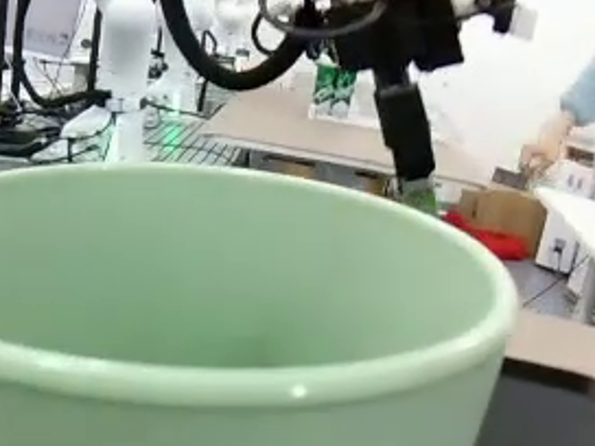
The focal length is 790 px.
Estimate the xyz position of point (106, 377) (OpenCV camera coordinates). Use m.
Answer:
(-0.014, 0.012, 0.057)

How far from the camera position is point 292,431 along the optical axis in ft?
0.199

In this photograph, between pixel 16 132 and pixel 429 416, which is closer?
pixel 429 416

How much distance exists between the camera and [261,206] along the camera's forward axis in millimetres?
123

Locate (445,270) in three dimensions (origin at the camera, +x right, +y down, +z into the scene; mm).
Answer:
(19, 6, 103)

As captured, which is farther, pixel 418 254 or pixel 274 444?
pixel 418 254

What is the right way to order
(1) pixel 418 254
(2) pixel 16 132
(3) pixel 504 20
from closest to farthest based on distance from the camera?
(1) pixel 418 254
(3) pixel 504 20
(2) pixel 16 132

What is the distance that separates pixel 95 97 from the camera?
1700 mm

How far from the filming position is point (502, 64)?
15.928ft

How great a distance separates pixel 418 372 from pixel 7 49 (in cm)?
235.4

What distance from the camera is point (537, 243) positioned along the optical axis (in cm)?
427.9

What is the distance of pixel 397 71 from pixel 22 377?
1.676 ft

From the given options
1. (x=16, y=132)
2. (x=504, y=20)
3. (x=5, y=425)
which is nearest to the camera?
(x=5, y=425)

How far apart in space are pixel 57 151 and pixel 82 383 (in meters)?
1.714

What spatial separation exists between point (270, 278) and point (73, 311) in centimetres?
3.1

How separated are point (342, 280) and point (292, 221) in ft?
0.039

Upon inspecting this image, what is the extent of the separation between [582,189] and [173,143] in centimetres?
325.4

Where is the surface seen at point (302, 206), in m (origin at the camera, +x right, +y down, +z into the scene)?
(0.001, -0.003, 0.121)

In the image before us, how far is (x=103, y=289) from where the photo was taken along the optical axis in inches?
4.78

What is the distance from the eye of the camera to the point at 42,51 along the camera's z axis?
2396 millimetres

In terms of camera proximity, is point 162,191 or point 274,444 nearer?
point 274,444

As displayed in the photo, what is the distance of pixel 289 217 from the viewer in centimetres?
12.2

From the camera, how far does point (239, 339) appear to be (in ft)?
0.413
